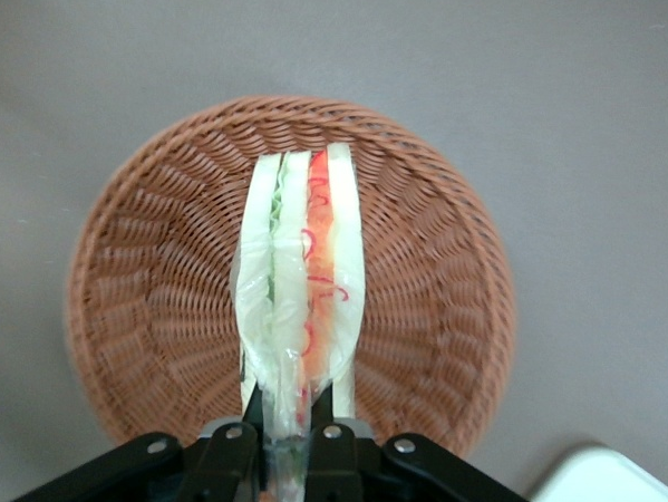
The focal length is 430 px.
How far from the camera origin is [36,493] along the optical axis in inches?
3.58

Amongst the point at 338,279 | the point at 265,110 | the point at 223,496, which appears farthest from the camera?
the point at 265,110

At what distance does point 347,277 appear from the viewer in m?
0.150

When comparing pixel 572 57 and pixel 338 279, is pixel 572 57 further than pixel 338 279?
Yes

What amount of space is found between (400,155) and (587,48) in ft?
0.561

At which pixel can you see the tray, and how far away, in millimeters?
(610, 490), 346 millimeters

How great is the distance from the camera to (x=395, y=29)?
0.312m

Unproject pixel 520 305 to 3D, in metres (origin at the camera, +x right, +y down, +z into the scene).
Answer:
(0.143, 0.042, 0.333)

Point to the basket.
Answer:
[137,287]

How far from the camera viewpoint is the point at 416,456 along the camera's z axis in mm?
103

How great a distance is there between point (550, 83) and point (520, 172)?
2.59 inches

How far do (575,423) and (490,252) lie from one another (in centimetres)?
18.3

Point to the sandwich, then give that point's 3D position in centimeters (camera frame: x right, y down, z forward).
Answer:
[301, 278], at (-1.1, 0.9, 14.8)

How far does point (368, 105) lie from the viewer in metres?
0.318

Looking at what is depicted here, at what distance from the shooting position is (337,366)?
0.142 m

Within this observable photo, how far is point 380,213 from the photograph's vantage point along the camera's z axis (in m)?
0.311

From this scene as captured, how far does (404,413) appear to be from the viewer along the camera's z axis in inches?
12.64

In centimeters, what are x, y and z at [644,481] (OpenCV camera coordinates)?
(24.8, 18.4, 34.4)

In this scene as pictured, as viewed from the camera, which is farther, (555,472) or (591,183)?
(555,472)
